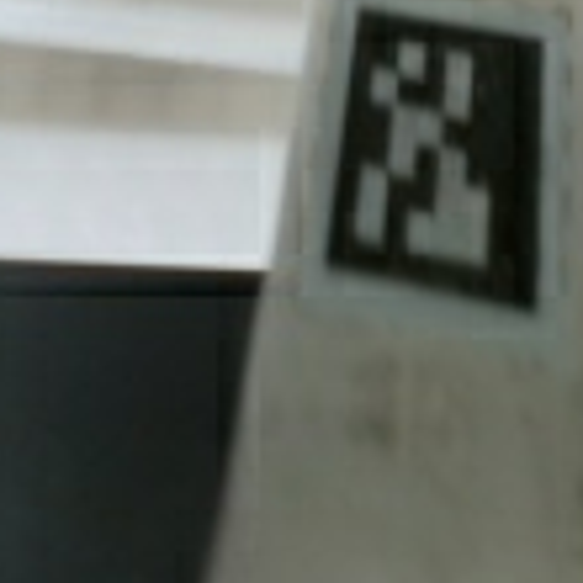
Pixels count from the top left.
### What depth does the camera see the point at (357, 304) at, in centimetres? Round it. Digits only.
7

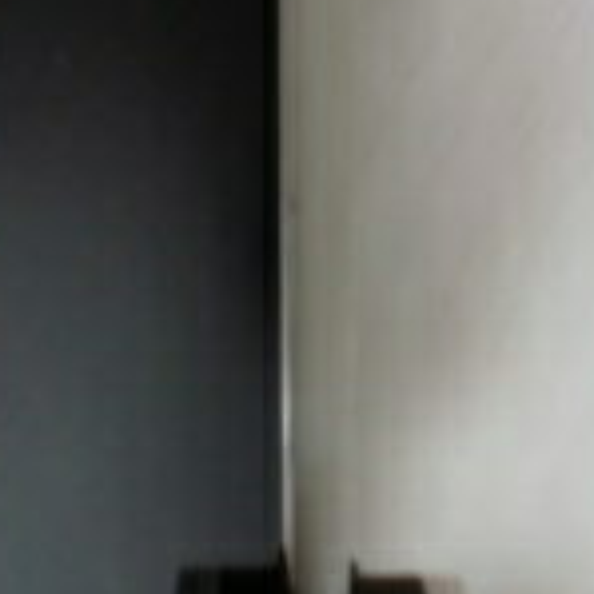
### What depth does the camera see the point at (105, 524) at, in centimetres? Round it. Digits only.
11

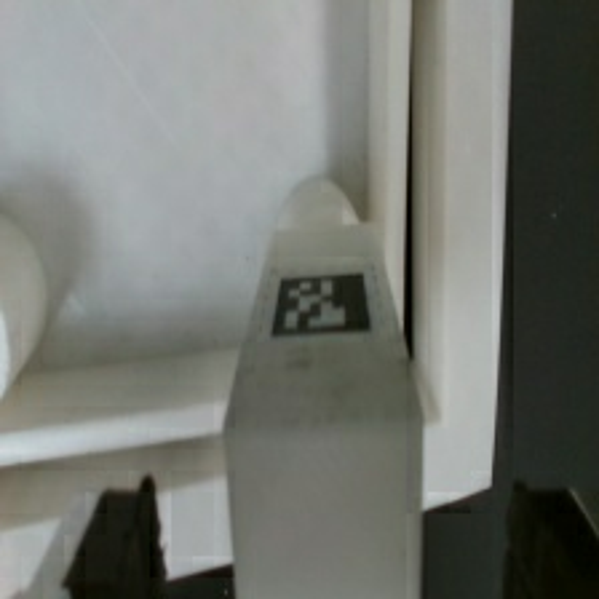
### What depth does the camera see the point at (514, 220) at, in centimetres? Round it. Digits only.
17

